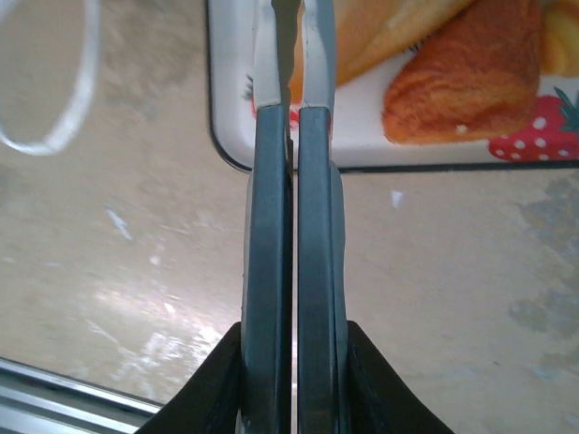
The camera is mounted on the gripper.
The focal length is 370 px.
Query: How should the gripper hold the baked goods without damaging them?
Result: Gently, with a light squeeze.
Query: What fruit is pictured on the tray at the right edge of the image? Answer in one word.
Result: Strawberry
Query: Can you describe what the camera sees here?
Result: A gripper with two long grey fingers reaches over a shiny, beige-grey surface. At the top is a white tray with a dark rim and a strawberry picture, holding some golden-brown baked goods. A blurry white loop is at the upper left, and a metallic edge runs across the lower left corner.
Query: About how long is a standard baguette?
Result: Around 65 centimetres.
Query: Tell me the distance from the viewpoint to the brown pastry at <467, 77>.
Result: 0.250 meters.
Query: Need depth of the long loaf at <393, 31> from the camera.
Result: 0.253 meters.
